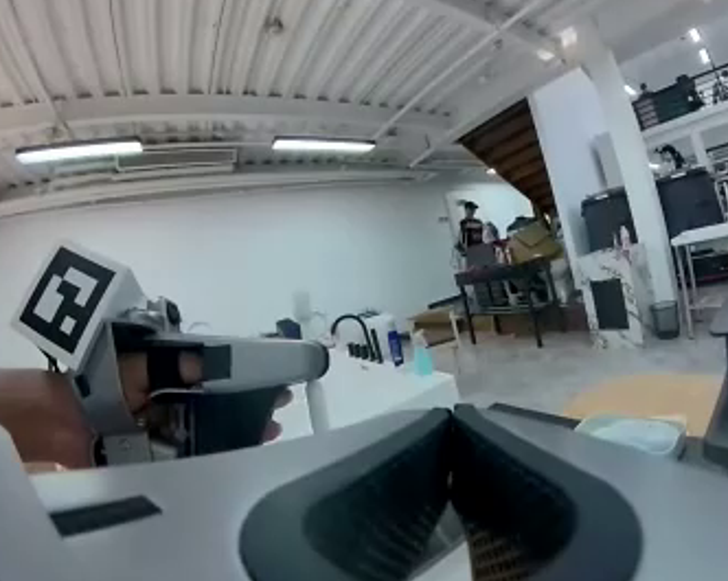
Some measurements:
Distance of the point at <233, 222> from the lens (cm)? 426.0 centimeters
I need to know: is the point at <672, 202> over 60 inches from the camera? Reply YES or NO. YES
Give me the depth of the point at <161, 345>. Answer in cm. 18.8 centimeters
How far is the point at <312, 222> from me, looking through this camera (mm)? 4632 millimeters
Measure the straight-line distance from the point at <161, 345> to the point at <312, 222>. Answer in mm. 4588 millimeters
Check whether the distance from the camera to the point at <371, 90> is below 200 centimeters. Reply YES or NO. NO
